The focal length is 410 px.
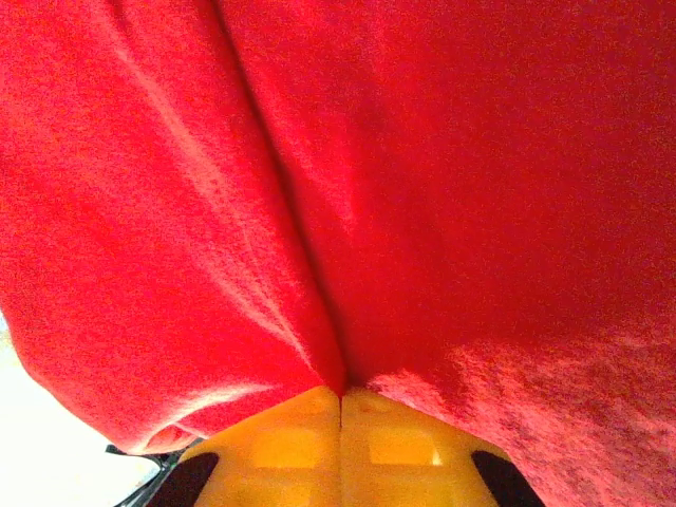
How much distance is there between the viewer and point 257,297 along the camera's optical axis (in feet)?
0.36

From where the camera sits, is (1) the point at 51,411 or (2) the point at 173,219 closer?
(2) the point at 173,219

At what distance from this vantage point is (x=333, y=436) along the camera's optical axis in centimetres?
6.8

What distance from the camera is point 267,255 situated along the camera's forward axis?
96mm

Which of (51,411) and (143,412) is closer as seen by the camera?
(143,412)

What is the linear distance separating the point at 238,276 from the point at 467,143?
67mm

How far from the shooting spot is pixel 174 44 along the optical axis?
0.08 metres

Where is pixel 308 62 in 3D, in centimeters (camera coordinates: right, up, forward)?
(-0.6, 3.6, 7.9)

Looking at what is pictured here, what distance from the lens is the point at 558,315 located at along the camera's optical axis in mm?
76

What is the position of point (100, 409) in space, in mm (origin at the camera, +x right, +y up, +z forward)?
(-92, -60, 155)

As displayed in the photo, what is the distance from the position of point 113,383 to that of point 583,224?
15.7 centimetres

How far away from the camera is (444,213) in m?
0.08

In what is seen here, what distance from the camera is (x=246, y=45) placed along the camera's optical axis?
8.2cm

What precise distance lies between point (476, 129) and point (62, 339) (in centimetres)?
15.6

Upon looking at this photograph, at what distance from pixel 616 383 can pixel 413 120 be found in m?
0.06

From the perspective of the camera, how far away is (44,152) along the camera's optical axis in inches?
4.70

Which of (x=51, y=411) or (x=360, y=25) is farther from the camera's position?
(x=51, y=411)

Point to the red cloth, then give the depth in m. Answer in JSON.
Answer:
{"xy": [423, 211], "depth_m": 0.081}
